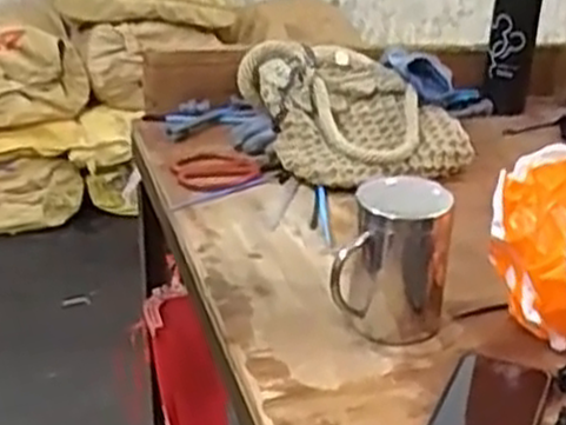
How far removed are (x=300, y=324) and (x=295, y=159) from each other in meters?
0.273

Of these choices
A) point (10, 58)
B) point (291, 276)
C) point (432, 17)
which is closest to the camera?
point (291, 276)

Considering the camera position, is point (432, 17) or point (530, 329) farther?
point (432, 17)

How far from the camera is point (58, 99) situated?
227.0 centimetres

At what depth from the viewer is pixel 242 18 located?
234.0cm

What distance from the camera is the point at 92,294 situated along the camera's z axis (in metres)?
2.176

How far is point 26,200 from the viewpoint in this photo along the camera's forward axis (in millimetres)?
2334

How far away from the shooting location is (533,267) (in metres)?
0.677

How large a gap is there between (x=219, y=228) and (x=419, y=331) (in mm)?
248

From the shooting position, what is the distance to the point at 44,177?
232.0 centimetres

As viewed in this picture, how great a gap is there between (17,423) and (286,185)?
97.8 cm

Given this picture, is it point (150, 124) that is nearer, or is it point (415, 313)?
point (415, 313)

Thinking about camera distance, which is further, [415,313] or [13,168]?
[13,168]

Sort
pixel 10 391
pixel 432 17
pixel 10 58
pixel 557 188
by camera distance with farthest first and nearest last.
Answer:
pixel 432 17
pixel 10 58
pixel 10 391
pixel 557 188

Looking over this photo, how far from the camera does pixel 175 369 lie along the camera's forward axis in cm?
116.2

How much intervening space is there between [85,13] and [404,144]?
1448 mm

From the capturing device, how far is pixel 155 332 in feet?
3.705

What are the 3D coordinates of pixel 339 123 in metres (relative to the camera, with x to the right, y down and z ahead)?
(0.066, -0.104, 1.078)

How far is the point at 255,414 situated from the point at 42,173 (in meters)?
1.751

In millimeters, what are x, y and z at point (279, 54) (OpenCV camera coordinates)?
(-3, -175, 1039)

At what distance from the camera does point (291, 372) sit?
27.82 inches

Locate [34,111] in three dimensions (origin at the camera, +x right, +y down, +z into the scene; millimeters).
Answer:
(-576, -235, 2257)

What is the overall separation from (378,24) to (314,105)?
5.968 feet
